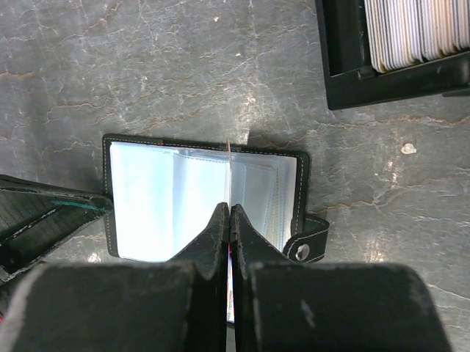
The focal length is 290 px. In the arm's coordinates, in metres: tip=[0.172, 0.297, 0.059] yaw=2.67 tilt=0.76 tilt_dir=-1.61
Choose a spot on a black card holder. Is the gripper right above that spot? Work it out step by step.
Black card holder: pixel (311, 234)
Spot straight below the gripper: (251, 193)
Gap right in the image ≈ 0.039 m
Gap up in the image ≈ -0.015 m
Image right, in the arm's axes = (cos(yaw), sin(yaw)) = (cos(2.67), sin(2.67)) = (-0.891, 0.454)
Image up, in the arm's axes = (-sin(yaw), cos(yaw)) = (-0.454, -0.891)
Move = gap right * image right + gap up * image up = 0.039 * (-0.891, 0.454) + (-0.015) * (-0.454, -0.891) = (-0.028, 0.031) m
Goal = tip + move = (0.172, 0.297) + (-0.028, 0.031) = (0.144, 0.328) m
Distance to move = sqrt((-0.028)^2 + 0.031^2) = 0.042 m
Lined up (within 0.02 m)? 0.042 >= 0.02, so no
